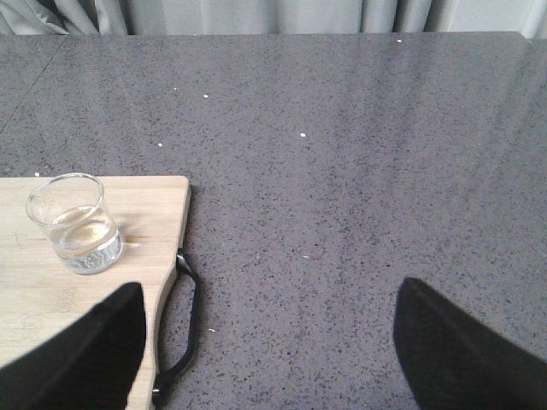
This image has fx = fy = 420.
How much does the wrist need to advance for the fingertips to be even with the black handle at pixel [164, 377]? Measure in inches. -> Approx. 4.2 inches.
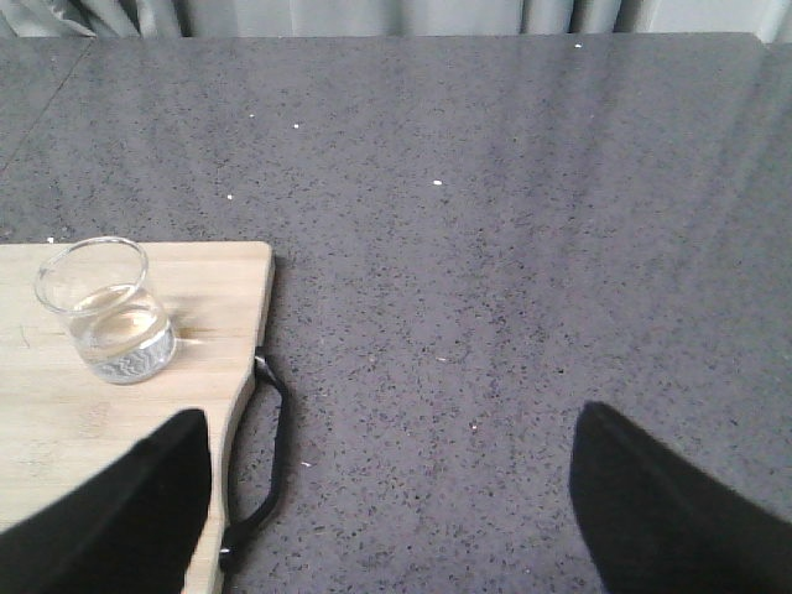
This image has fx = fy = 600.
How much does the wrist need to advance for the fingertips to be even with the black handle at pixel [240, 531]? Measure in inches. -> Approx. 4.3 inches.
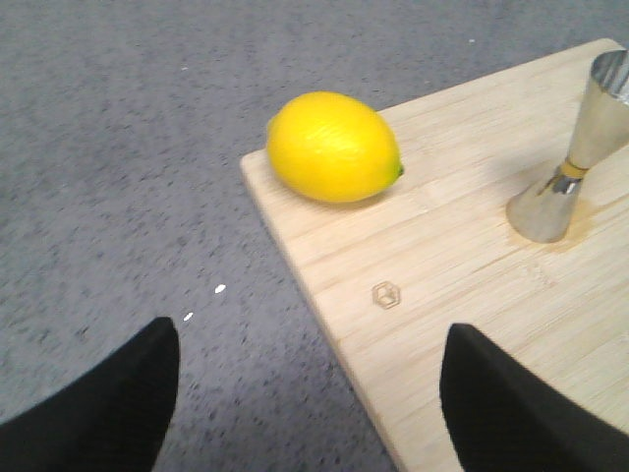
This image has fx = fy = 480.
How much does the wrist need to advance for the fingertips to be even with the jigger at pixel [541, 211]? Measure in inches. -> Approx. 7.5 inches.
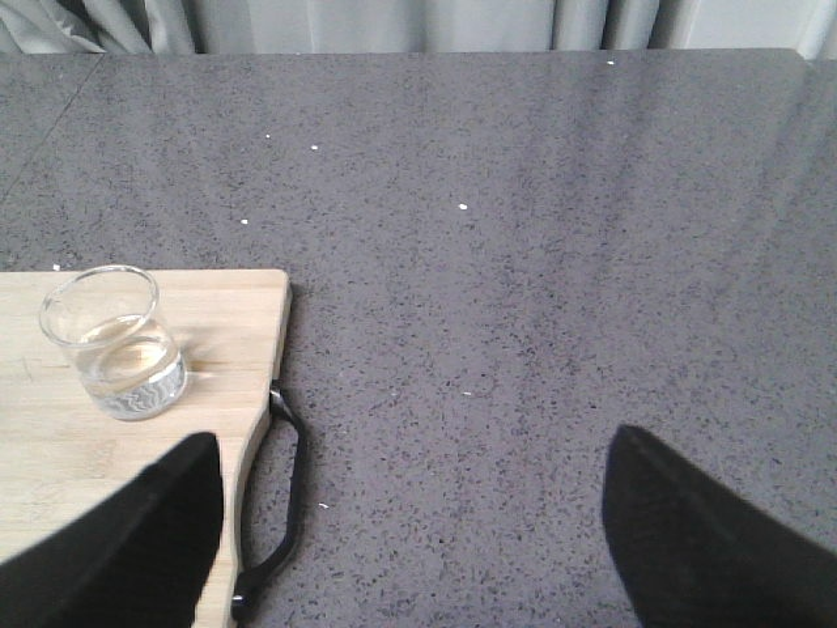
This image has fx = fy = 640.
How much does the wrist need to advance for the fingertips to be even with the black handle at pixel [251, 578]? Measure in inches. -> Approx. 4.2 inches.
